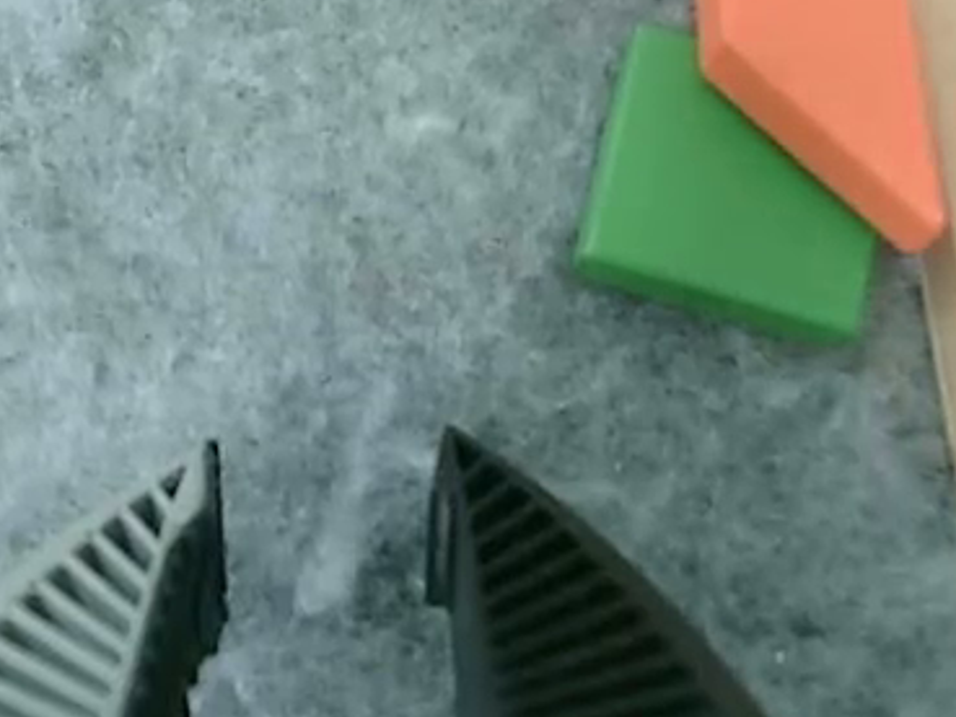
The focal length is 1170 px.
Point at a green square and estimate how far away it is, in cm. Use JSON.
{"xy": [705, 221], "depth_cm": 14.6}
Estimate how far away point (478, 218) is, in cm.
15.7
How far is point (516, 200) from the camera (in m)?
0.157
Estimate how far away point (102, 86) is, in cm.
16.1
